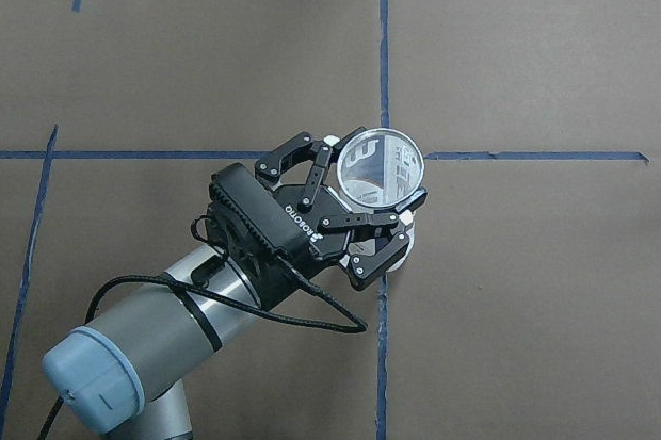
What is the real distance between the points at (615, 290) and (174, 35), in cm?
63.1
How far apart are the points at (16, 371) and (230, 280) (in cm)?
38.0
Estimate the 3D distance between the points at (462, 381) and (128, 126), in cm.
50.3
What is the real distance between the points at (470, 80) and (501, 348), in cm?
34.2
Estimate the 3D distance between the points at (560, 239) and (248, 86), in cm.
42.6
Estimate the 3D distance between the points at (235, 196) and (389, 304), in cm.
33.2
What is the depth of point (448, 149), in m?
0.90
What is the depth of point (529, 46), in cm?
95.4
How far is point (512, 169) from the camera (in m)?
0.89
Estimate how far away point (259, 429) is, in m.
0.79
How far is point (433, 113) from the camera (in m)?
0.92
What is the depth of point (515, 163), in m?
0.89
